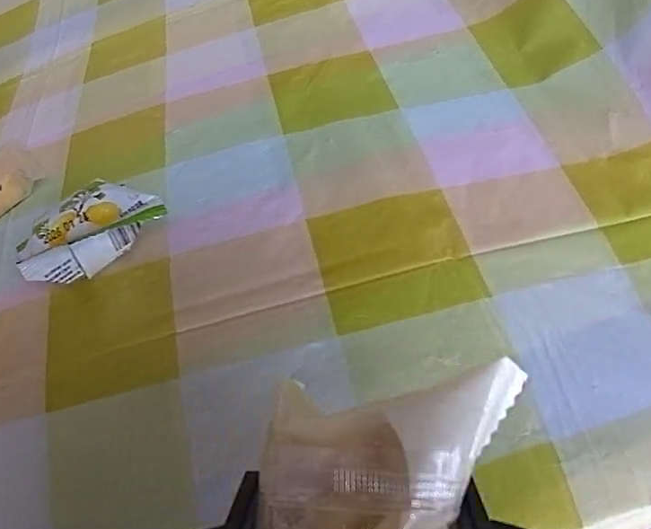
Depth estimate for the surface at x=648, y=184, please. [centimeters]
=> 21.2cm
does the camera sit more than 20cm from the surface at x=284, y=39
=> Yes
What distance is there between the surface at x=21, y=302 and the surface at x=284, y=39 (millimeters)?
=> 200mm
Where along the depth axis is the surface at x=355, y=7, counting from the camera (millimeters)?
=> 308mm
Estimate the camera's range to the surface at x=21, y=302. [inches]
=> 8.5in
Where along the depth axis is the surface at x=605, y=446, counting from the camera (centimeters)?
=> 15.2cm
